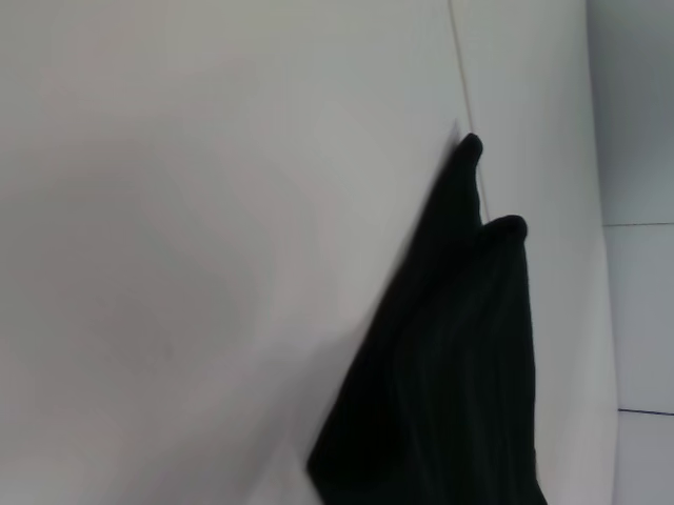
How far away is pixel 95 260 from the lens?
12.4cm

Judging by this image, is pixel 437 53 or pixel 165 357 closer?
pixel 165 357

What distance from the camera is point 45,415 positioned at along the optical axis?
0.113 meters

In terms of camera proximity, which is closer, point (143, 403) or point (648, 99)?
point (143, 403)

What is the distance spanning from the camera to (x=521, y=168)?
480 millimetres

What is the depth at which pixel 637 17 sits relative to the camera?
0.826 m

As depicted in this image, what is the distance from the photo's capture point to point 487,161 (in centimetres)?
39.3

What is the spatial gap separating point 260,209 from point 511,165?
31.4 centimetres

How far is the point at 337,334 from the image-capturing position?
216mm

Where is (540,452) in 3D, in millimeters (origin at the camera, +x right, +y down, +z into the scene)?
(171, 160, 526)

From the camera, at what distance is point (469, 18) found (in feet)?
1.180

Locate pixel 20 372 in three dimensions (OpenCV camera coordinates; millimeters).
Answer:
(-52, 20, 109)

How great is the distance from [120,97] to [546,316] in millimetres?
492

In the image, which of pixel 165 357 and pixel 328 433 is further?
pixel 328 433

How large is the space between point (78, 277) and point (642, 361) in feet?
3.792

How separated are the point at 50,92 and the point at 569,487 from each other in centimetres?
66.3

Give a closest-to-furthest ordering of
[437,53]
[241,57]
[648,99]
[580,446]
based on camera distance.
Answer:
[241,57], [437,53], [580,446], [648,99]

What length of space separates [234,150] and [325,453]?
10.1 cm

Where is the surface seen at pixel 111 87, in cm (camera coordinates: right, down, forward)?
(-4.3, -3.3, 12.8)

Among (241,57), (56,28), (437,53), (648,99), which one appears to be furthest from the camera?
(648,99)

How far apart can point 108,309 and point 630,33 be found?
0.885m

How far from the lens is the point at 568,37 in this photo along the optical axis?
2.255 feet

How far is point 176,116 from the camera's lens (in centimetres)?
14.5
